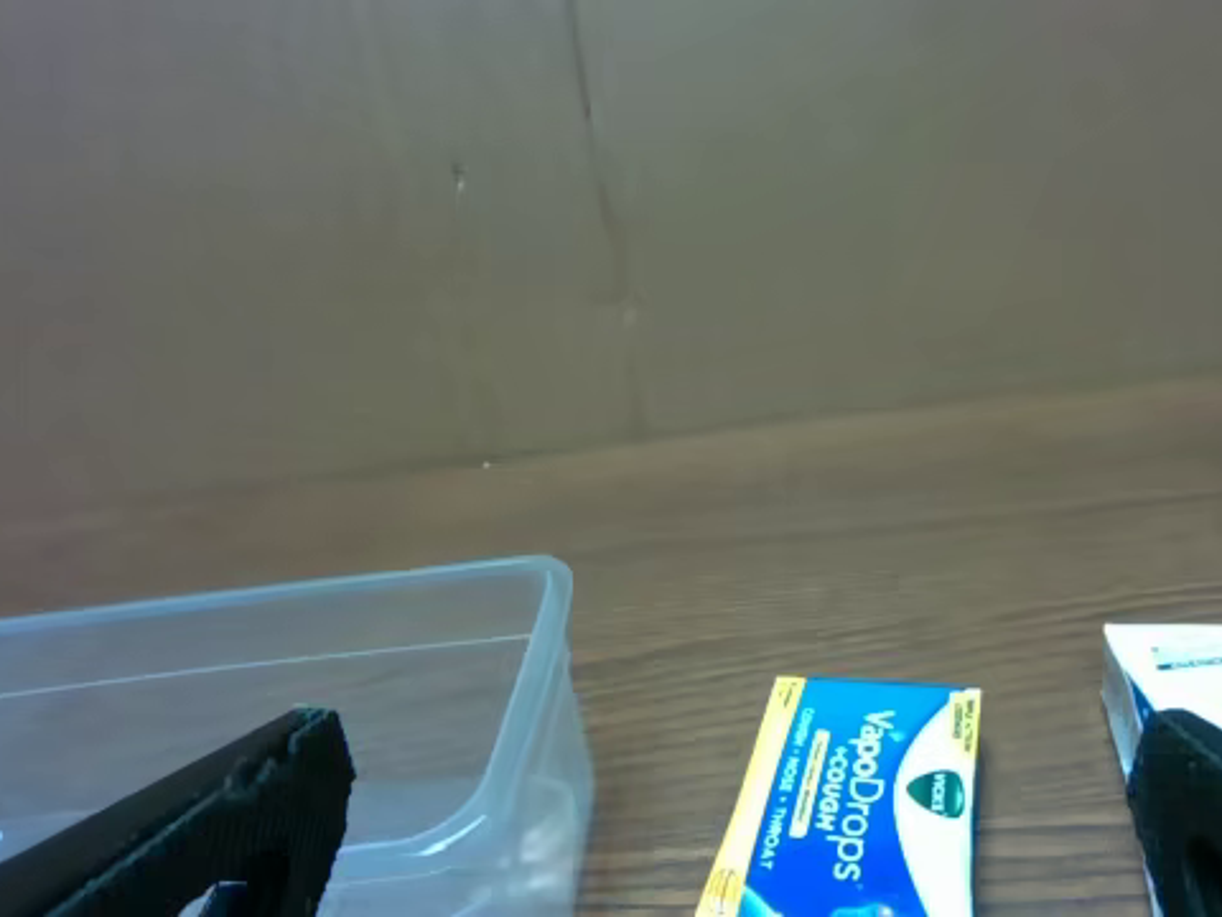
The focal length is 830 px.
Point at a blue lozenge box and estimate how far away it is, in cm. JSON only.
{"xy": [846, 844], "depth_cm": 25.7}
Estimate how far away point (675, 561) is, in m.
0.484
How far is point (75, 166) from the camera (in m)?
0.574
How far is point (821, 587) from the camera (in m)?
0.440
